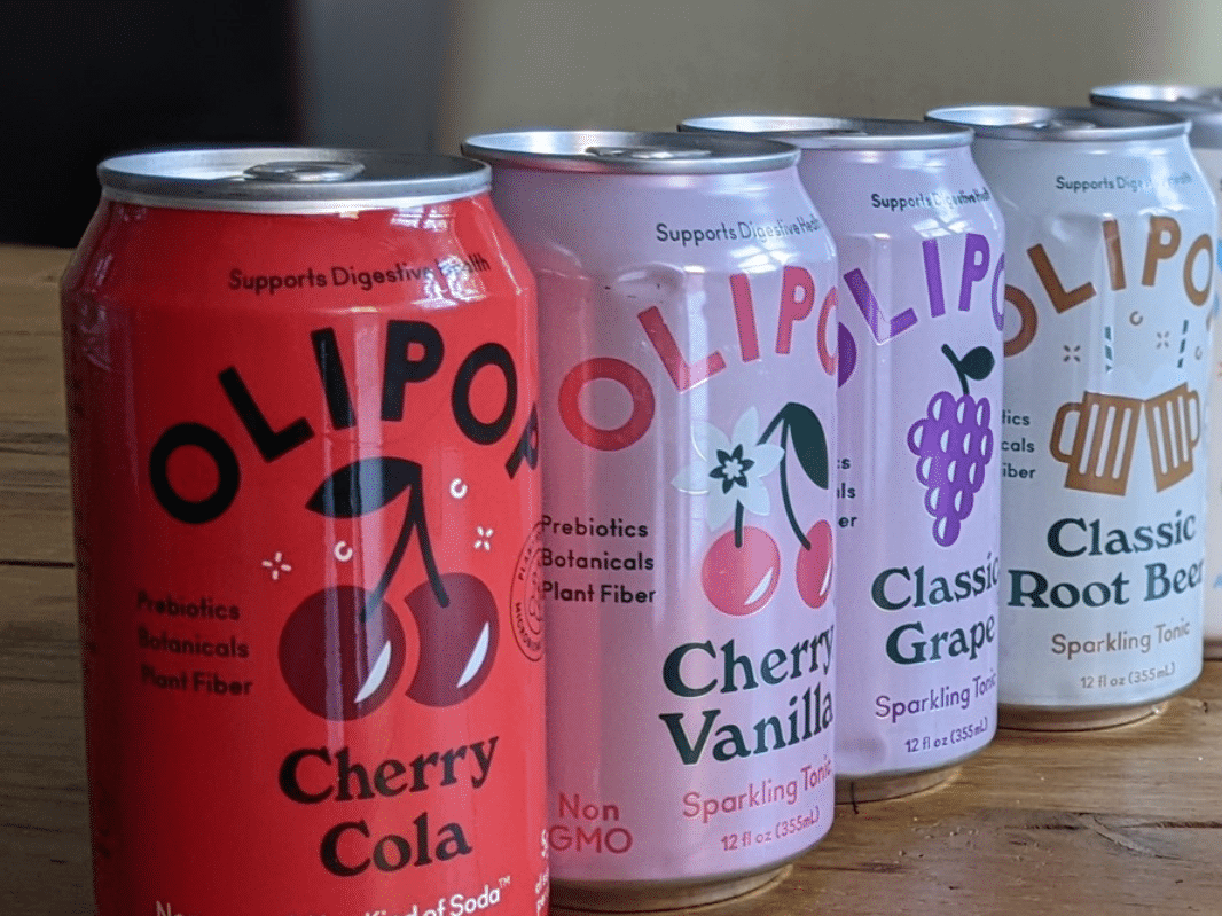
Depth of the aluminum can lid at 287,179 from the viewer? Answer in mm. Answer in a sentence.
It's roughly 547 millimeters from the lens.
If you stretched a string from the aluminum can lid at 287,179 straight to the spot at 446,267, how long would it be? Answer in mm. Tell me briefly.
About 29 millimeters.
I'm checking: the spot at 446,267 further than 1000 millimeters from the camera? (yes/no)
no
Guess how far the spot at 467,385 is from the lens. Answer in mm. Answer in a sentence.
It's about 551 millimeters away.
